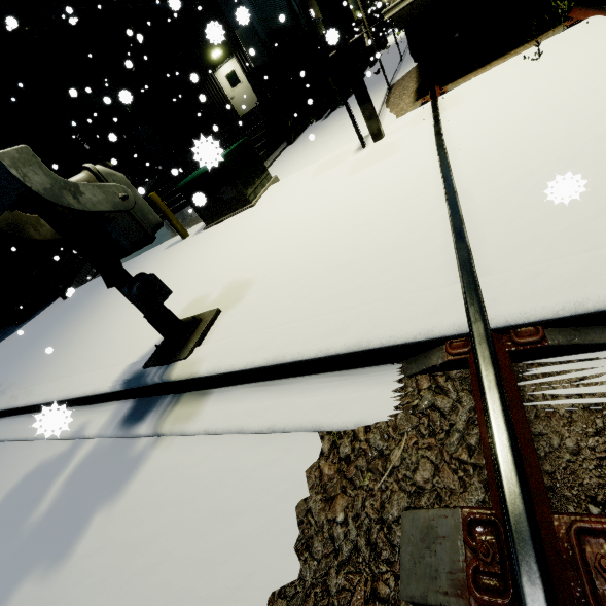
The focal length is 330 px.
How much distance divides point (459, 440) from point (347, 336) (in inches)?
33.1

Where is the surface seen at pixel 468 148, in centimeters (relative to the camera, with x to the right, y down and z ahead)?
(166, -155, 333)

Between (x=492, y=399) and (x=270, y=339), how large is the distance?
5.27 feet

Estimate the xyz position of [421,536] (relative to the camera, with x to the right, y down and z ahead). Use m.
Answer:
(0.46, 0.90, 1.25)

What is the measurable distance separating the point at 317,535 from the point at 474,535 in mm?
749

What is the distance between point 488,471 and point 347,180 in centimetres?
413

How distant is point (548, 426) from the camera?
4.39 feet

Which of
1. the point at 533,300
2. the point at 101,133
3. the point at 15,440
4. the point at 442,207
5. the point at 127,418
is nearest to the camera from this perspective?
the point at 533,300

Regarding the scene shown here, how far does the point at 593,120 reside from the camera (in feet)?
8.30

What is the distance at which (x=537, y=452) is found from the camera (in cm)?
129

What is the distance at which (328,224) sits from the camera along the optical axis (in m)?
3.75

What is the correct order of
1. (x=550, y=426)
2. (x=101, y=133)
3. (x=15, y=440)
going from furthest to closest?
(x=101, y=133), (x=15, y=440), (x=550, y=426)

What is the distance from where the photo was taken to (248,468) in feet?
6.85

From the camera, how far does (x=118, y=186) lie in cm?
280

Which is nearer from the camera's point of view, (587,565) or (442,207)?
(587,565)

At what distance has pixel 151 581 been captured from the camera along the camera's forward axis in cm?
184

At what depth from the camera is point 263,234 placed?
479cm

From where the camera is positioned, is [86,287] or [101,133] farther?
[101,133]

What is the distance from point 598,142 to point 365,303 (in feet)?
6.38

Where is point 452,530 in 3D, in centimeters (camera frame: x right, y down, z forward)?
(54, 83, 118)

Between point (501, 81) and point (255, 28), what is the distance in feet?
54.9

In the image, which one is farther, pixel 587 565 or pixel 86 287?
pixel 86 287

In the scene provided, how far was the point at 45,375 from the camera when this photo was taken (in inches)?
209
